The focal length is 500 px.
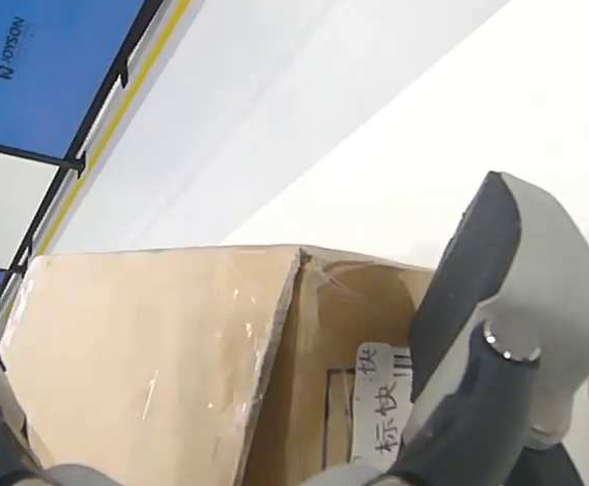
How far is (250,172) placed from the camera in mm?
1546

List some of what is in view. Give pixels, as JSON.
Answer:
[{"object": "closed brown cardboard box", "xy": [166, 366]}]

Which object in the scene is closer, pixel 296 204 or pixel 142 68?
pixel 296 204

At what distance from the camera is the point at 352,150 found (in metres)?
0.33

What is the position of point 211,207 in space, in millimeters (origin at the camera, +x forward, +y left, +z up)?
(1705, 292, 98)

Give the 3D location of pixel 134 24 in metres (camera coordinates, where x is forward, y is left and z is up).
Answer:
(2.254, 0.793, 1.037)

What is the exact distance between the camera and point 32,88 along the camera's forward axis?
2.39 m

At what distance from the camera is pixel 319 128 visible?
133.1 cm

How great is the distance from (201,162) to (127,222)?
0.65m

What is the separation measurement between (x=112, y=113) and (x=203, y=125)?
1.09 meters

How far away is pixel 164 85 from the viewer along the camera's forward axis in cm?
212.5

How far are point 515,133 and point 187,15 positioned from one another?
6.902ft

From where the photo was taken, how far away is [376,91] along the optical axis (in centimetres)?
118.7

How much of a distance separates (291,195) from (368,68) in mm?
944

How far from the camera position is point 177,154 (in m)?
1.94

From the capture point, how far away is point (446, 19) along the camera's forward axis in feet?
3.47

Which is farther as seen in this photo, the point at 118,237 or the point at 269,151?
the point at 118,237
